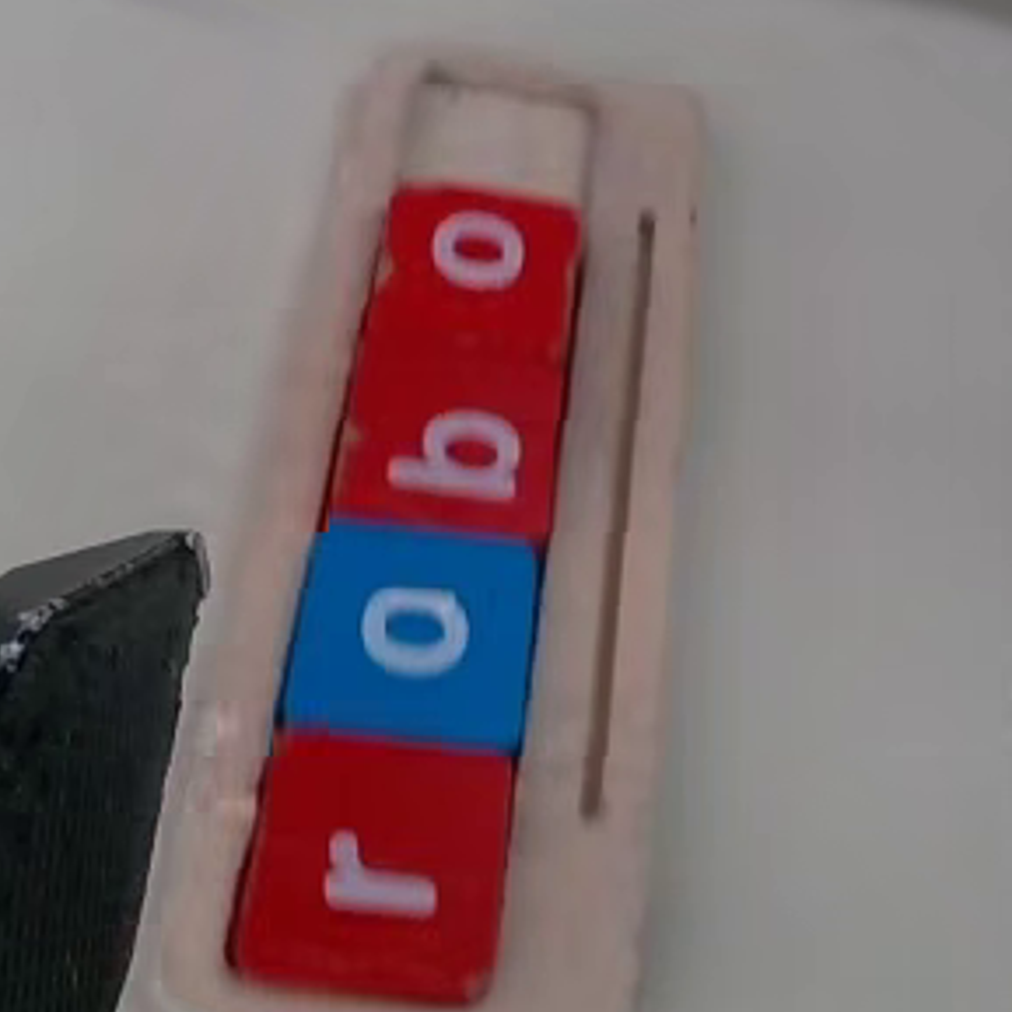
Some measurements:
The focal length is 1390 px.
[request] the blue block how wide
(1) 29 millimetres (2) 14 millimetres (3) 6 millimetres
[reply] 1
[request] What's the distance to the blue block from the camera position?
(1) 179 millimetres (2) 102 millimetres
[reply] 1
